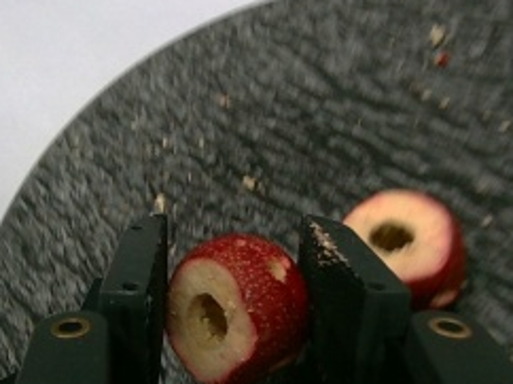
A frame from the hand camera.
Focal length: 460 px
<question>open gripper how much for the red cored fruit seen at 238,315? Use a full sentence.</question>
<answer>The true width of the red cored fruit seen at 238,315 is 3.0 cm.</answer>
